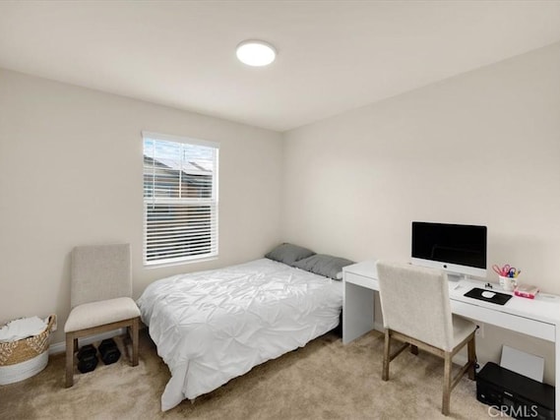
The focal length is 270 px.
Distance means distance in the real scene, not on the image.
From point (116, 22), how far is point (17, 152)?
156cm

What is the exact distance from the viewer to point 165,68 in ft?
7.45

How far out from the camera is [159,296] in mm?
2468

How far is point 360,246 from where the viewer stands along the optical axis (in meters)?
3.22

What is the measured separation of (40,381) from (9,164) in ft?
5.93

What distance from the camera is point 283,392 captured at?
202 centimetres

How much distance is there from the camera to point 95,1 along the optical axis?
5.11 feet

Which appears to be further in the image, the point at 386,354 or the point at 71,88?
the point at 71,88

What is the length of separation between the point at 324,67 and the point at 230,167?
187 centimetres

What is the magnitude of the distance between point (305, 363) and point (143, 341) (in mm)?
1631

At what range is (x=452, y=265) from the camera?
7.60ft

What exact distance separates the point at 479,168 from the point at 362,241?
1341 millimetres

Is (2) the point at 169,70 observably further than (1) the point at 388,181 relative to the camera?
No

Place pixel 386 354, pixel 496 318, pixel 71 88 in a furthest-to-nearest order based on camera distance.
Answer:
pixel 71 88
pixel 386 354
pixel 496 318

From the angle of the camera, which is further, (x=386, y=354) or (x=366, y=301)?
(x=366, y=301)

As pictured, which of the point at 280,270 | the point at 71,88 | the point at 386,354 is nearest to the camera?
the point at 386,354

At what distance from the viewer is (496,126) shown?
7.35ft

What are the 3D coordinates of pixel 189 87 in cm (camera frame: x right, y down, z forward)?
(-88, -119, 262)

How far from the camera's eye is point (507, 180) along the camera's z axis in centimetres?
220

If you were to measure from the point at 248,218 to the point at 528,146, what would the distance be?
9.94 ft

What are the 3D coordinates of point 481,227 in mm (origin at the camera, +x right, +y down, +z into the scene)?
(1575, 139, 2146)

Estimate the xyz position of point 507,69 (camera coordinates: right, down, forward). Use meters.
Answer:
(1.80, -1.11, 2.18)

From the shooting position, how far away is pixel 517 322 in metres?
1.72
